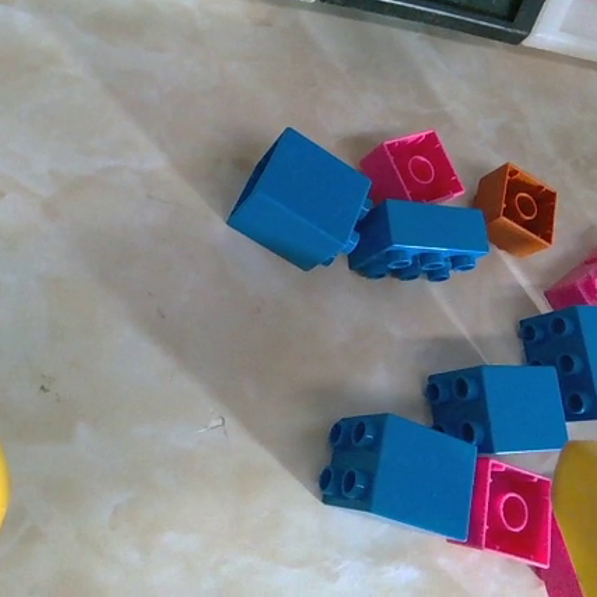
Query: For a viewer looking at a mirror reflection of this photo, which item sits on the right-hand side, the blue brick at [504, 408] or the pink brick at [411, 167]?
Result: the pink brick
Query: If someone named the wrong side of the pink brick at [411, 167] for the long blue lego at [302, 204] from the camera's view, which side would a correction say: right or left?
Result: left
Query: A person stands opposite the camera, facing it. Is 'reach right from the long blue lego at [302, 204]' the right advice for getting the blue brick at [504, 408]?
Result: no
